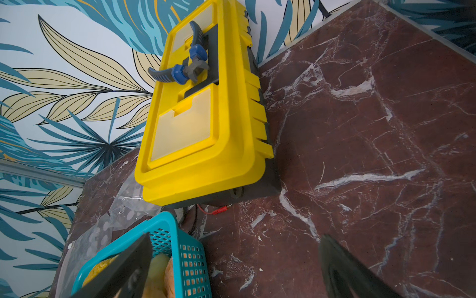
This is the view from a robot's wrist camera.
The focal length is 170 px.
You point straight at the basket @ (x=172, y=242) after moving 0.087 metres to the left and 0.129 metres down.
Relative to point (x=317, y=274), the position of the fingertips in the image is higher.
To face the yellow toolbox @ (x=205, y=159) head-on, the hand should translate 0.028 metres to the left and 0.005 metres up.
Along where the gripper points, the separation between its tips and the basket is 0.091 metres.
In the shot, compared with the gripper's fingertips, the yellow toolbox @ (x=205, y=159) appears higher.
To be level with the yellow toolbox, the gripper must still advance 0.076 metres.
